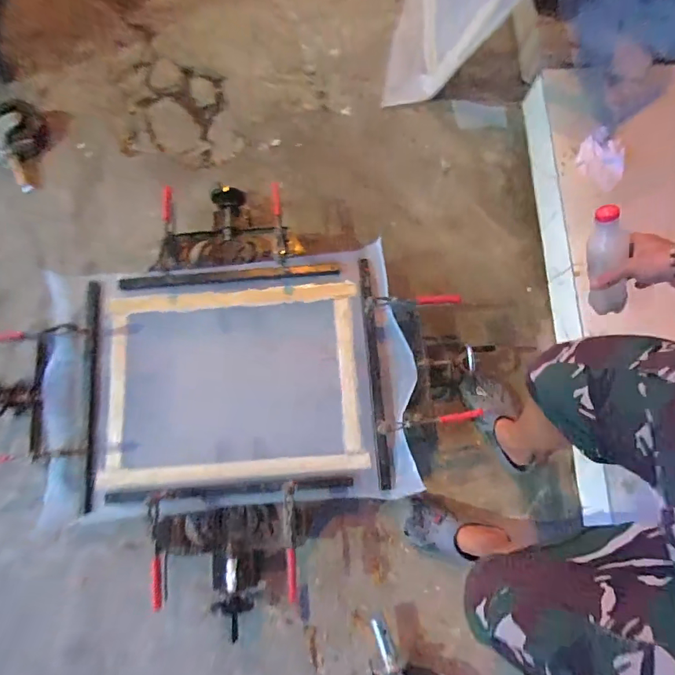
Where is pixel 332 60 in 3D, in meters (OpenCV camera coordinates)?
(-0.020, -0.995, 1.593)

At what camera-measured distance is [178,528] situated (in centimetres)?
110.7

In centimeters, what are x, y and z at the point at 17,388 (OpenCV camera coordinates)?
(-83.4, 13.2, 115.3)

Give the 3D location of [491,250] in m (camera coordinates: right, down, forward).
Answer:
(0.475, -0.267, 1.366)

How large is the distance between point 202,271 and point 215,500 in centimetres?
60.0

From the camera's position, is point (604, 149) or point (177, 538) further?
point (604, 149)

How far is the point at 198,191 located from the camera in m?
1.36

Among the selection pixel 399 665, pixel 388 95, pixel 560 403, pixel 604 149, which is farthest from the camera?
pixel 388 95

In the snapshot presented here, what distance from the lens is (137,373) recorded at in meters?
1.17

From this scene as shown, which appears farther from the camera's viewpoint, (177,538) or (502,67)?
(502,67)

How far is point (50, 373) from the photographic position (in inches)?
43.81

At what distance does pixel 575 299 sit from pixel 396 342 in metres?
0.50

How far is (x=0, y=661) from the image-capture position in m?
1.26

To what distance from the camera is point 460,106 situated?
1.44 m

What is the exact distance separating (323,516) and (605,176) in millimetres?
1221

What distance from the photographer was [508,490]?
1.15 meters

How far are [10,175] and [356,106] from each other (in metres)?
1.09

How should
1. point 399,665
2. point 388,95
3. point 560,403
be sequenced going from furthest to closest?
1. point 388,95
2. point 399,665
3. point 560,403

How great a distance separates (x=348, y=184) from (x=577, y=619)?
1.17 m

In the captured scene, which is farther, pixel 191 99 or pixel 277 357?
pixel 191 99

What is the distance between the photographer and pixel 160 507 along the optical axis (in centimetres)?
108.7

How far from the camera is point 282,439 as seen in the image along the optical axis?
1184 mm

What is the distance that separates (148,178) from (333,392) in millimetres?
863
